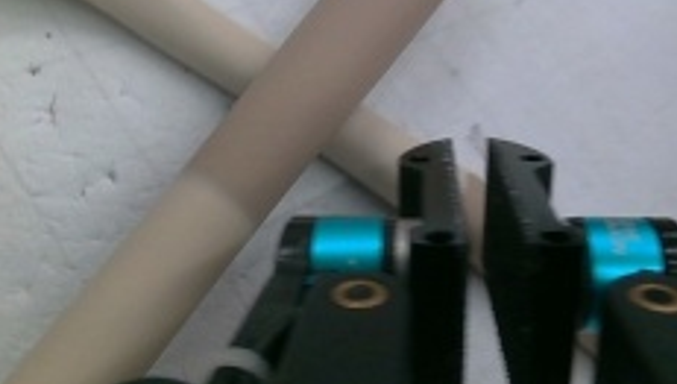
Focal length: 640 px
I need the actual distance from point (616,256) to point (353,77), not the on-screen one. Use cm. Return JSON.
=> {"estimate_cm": 6.4}
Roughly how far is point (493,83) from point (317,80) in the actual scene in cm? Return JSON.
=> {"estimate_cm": 6.5}
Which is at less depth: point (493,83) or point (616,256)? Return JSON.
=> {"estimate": "point (616,256)"}
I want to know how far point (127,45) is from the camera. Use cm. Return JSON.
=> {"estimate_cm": 13.2}
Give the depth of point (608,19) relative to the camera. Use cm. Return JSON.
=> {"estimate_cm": 19.7}
